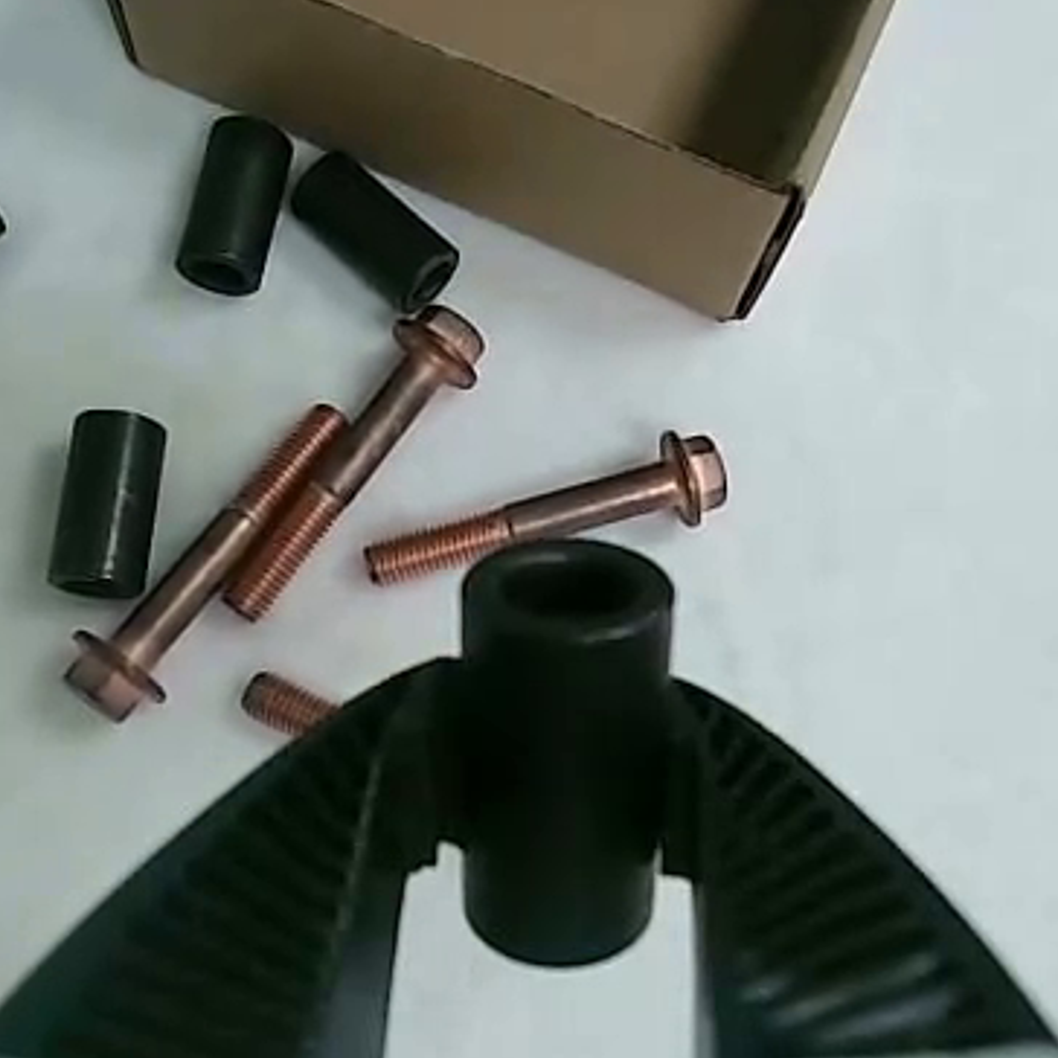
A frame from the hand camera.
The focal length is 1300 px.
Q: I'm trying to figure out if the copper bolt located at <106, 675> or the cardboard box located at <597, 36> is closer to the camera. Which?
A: The copper bolt.
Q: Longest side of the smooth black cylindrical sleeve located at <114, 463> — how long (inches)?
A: 1.4 inches.
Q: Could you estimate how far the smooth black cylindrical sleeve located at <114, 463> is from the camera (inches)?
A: 9.9 inches.
